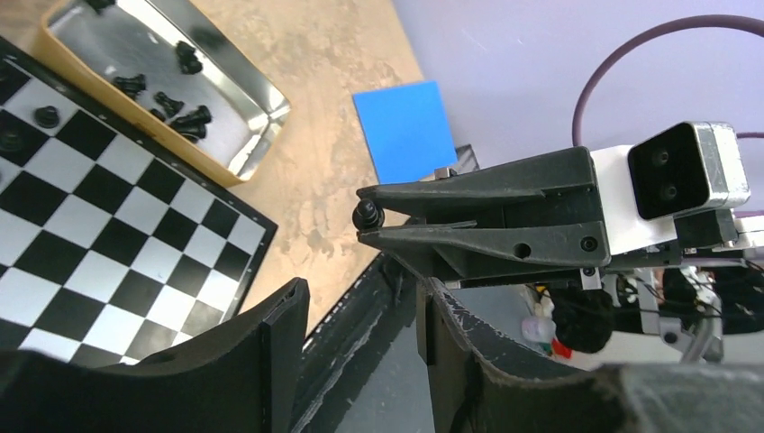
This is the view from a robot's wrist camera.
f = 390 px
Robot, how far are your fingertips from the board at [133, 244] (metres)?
0.273m
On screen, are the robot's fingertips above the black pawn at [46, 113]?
No
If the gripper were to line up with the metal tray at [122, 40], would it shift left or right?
Left
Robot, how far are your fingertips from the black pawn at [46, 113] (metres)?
0.302m
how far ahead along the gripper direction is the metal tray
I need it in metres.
0.275m
